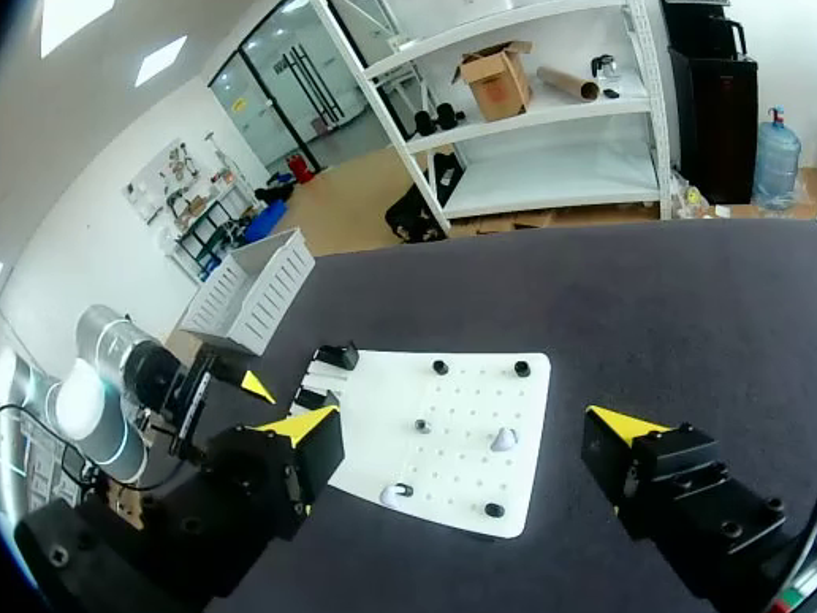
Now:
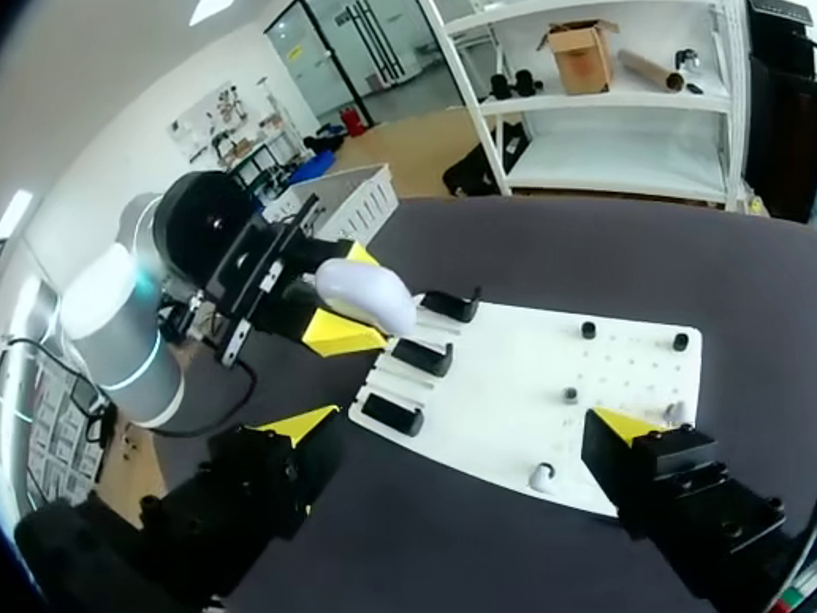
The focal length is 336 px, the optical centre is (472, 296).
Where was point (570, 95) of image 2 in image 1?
[490, 122]
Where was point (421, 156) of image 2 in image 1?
[367, 196]
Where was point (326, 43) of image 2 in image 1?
[267, 92]
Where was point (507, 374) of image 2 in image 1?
[380, 411]
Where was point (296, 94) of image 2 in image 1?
[244, 146]
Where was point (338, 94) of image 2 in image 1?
[283, 142]
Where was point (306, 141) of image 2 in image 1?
[257, 193]
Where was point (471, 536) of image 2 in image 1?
[360, 545]
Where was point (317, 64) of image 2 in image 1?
[261, 113]
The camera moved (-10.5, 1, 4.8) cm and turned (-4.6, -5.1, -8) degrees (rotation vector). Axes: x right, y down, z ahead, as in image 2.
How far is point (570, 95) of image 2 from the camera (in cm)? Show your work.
In image 1: (490, 122)
Lens distortion: too large to triangulate
Depth ≈ 109.3 cm
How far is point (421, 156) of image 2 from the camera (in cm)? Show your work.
In image 1: (367, 196)
Lens distortion: too large to triangulate
Depth ≈ 264.3 cm
